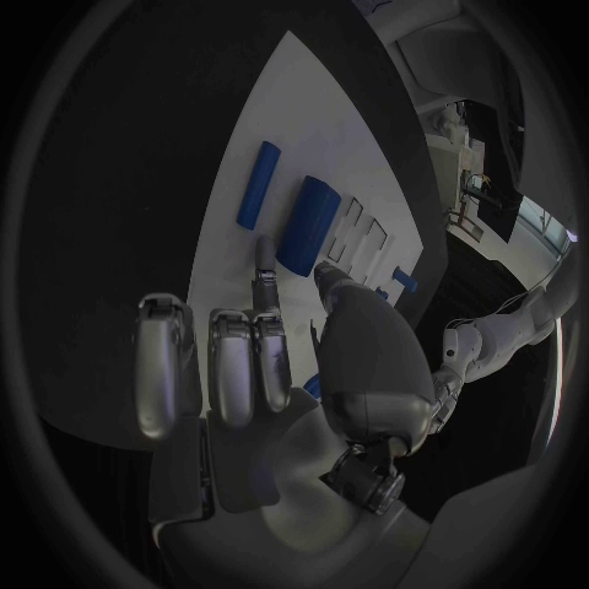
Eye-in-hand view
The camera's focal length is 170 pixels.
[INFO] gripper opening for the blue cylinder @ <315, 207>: 29 mm
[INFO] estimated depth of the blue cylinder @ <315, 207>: 111 mm
